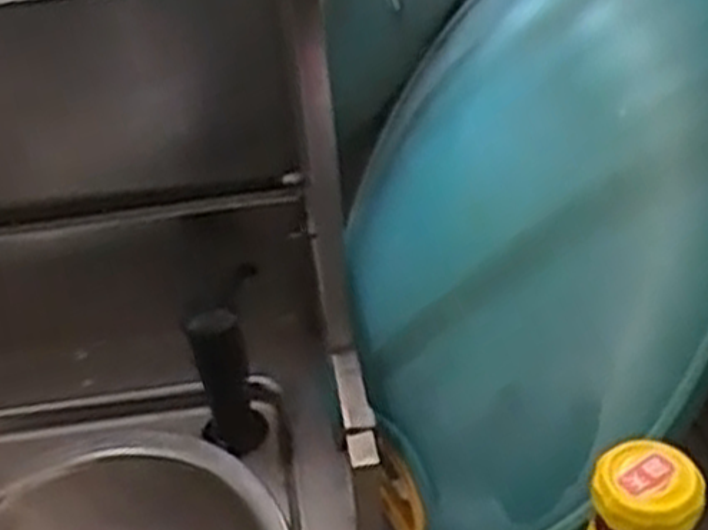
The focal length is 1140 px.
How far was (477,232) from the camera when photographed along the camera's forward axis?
0.622 m

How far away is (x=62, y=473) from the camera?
0.728 metres

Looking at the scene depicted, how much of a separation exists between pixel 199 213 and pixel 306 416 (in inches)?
6.23

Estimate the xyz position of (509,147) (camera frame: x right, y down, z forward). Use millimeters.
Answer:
(84, -63, 617)

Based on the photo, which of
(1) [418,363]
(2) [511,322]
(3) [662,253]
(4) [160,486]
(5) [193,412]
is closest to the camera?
(3) [662,253]

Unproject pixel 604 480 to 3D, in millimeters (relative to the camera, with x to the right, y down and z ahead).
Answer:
(88, 76, 407)

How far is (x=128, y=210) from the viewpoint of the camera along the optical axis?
77.0cm

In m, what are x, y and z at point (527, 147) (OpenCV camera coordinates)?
(0.091, -0.062, 0.602)

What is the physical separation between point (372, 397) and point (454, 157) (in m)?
0.147

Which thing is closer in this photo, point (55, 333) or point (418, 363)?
point (418, 363)

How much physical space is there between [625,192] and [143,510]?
0.369 m

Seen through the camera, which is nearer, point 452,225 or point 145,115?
point 452,225

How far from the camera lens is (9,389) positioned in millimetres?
876

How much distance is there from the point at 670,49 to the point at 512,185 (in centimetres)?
11.0

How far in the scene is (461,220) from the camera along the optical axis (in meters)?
0.641

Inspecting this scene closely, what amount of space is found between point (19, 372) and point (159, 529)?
0.711 feet

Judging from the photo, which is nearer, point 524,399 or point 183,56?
point 524,399

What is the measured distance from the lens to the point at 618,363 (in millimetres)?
498

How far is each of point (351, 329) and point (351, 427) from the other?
0.222ft

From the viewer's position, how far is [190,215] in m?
0.782

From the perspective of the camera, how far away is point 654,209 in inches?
19.98

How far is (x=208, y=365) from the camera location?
0.803 metres

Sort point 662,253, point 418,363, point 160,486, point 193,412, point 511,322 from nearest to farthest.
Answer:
point 662,253
point 511,322
point 418,363
point 160,486
point 193,412
